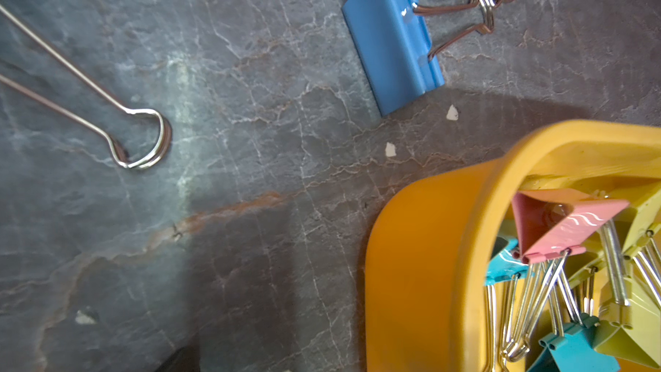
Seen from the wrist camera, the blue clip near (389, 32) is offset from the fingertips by 3.6 cm to the right.
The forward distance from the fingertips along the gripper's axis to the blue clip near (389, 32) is 6.8 cm.
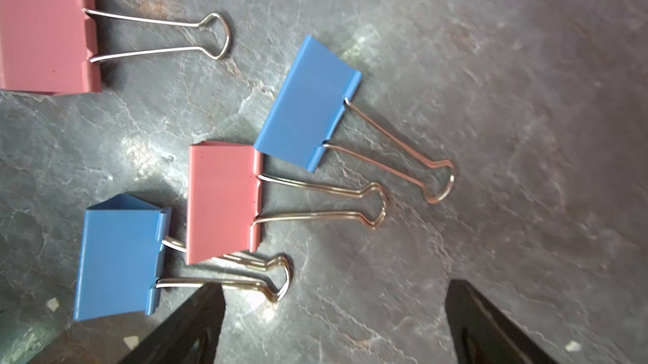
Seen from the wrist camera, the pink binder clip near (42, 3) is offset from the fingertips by 13.8 cm to the left.
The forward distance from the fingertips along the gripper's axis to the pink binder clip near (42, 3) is 7.6 cm.
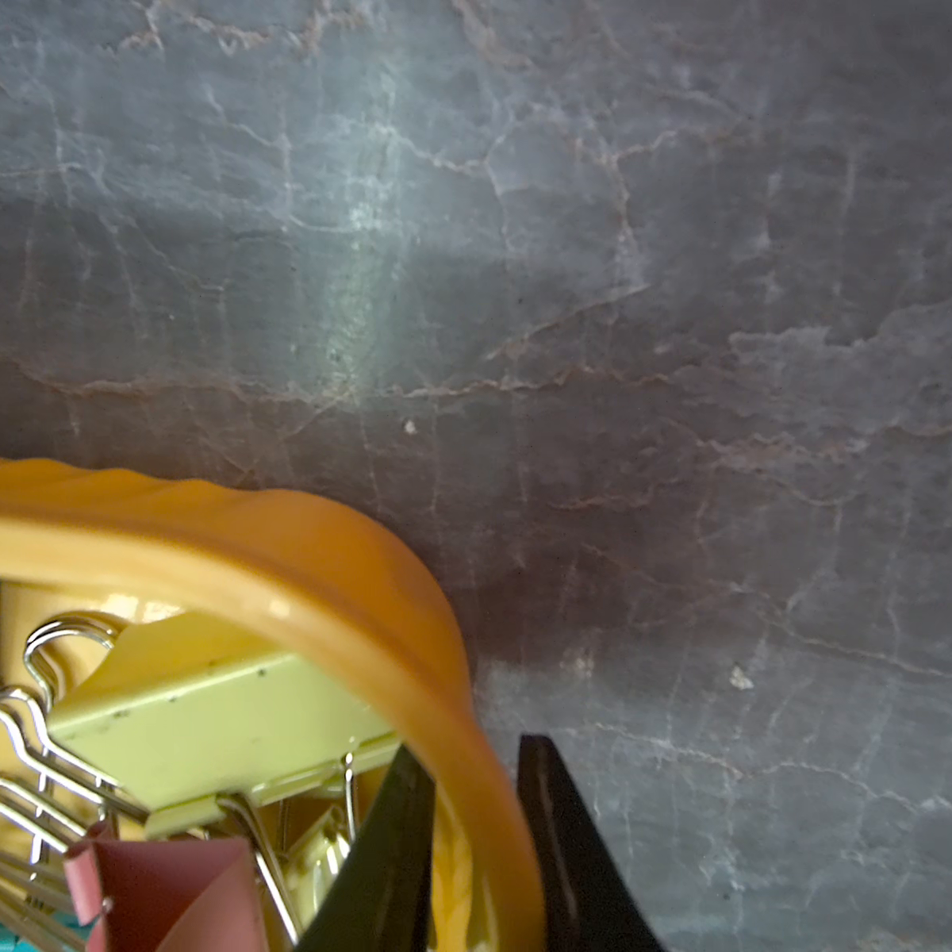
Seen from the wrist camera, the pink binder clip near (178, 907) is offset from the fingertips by 5.1 cm to the left.
